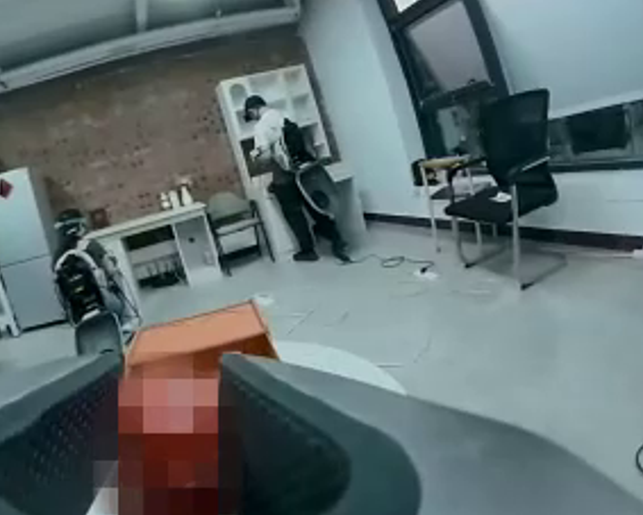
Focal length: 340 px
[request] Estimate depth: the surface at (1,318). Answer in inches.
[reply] 108.3 in
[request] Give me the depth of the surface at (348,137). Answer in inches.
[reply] 188.9 in
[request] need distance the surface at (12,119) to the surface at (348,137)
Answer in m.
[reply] 4.658 m
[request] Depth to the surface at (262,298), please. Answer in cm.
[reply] 317.5 cm
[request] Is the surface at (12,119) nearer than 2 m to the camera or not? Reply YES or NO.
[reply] NO
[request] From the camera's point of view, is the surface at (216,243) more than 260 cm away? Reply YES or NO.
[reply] YES
